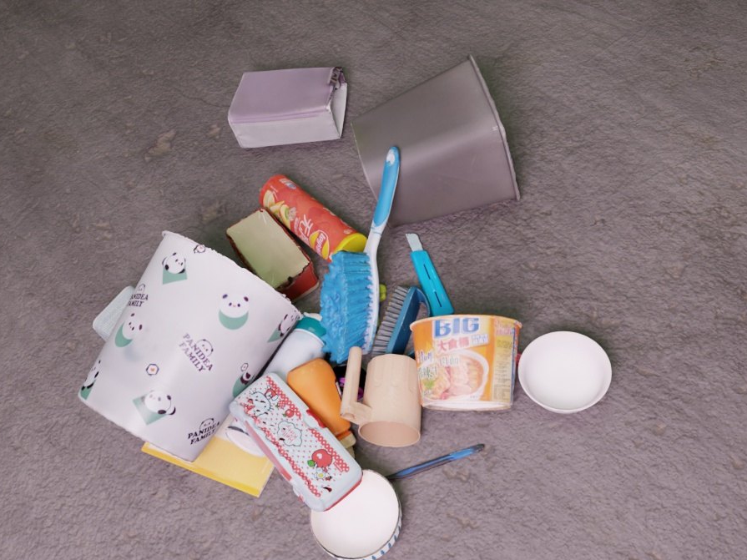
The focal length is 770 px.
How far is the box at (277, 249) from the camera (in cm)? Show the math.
Edges: (242, 218), (304, 294)
Actual span across the line of sight ≈ 15.9 cm
Apparent span = √((304 - 242)² + (294 - 218)²) = 98 px
Distance from the camera = focal length · actual span / apparent span = 770 · 15.9 / 98 = 124.9 cm
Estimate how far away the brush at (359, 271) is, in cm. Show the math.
Edges: (393, 145), (365, 353)
Actual span across the line of sight ≈ 30.4 cm
Apparent span = √((393 - 365)² + (353 - 145)²) = 210 px
Distance from the camera = focal length · actual span / apparent span = 770 · 30.4 / 210 = 111.5 cm
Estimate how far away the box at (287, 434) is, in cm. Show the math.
Edges: (248, 386), (342, 499)
Actual span across the line of sight ≈ 18.8 cm
Apparent span = √((342 - 248)² + (499 - 386)²) = 147 px
Distance from the camera = focal length · actual span / apparent span = 770 · 18.8 / 147 = 98.5 cm
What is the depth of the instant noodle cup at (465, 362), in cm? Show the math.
Edges: (415, 359), (517, 359)
Actual span across the line of sight ≈ 13.6 cm
Apparent span = 517 - 415 = 102 px
Distance from the camera = focal length · actual span / apparent span = 770 · 13.6 / 102 = 102.7 cm
